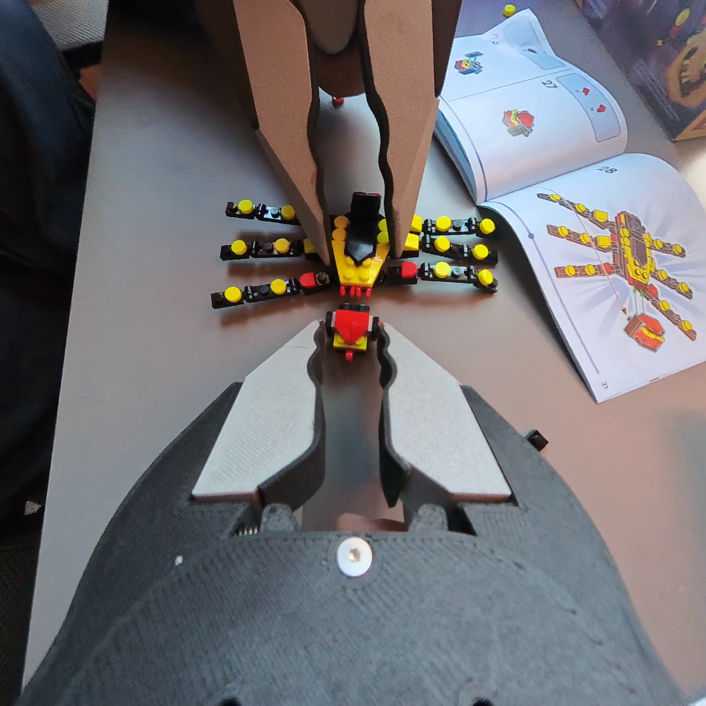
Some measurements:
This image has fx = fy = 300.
Is the point at <361, 45> nearer than 200 mm to the camera or not? Write 1 for yes and 0 for no.
1
Is the point at <150, 506> nearer than 27 mm to the camera or not? Write 1 for yes and 0 for no.
0
Is the point at <153, 332> nearer than 100 mm to the camera or not? Write 1 for yes and 0 for no.
0
Is the point at <143, 302> nearer than 400 mm to the camera or not? Write 1 for yes and 0 for no.
1
